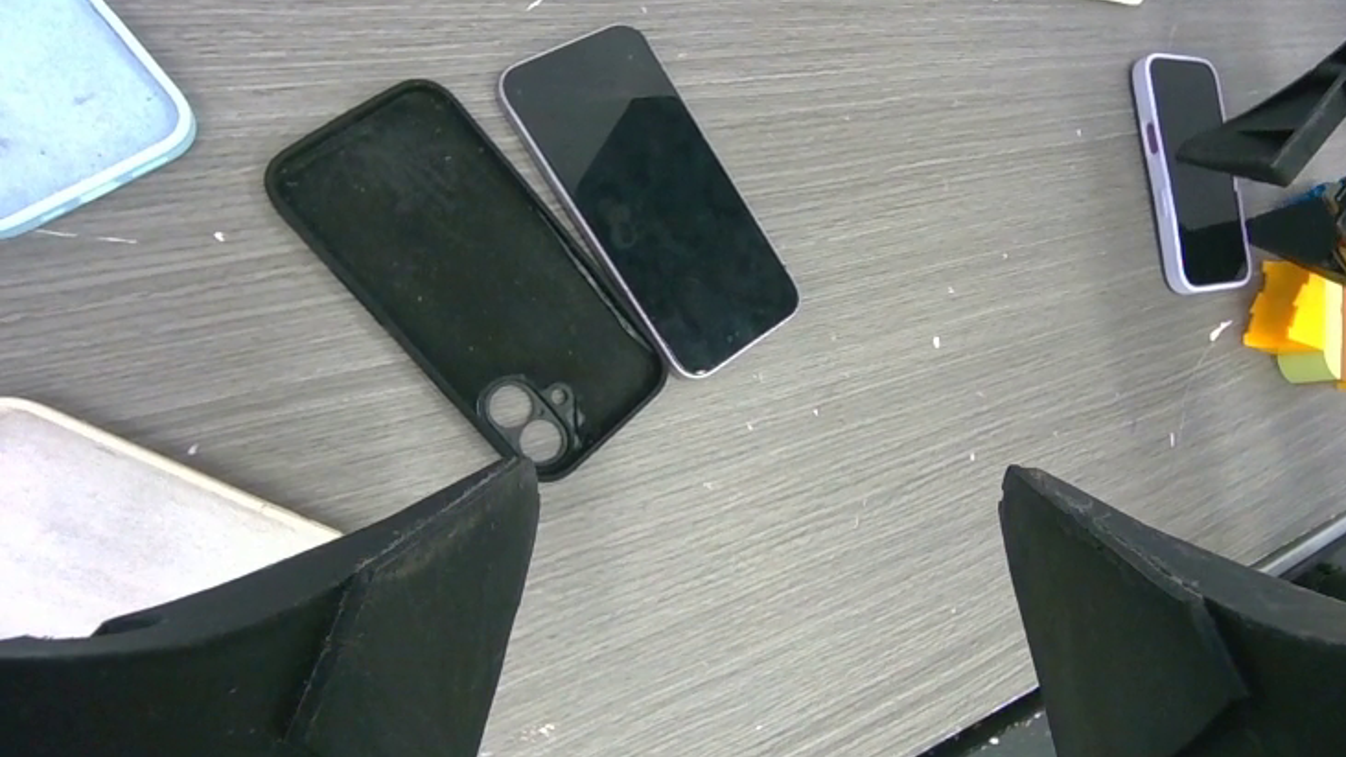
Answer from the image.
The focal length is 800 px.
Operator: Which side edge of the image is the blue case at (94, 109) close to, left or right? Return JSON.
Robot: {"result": "left"}
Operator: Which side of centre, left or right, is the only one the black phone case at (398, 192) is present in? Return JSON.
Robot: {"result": "left"}
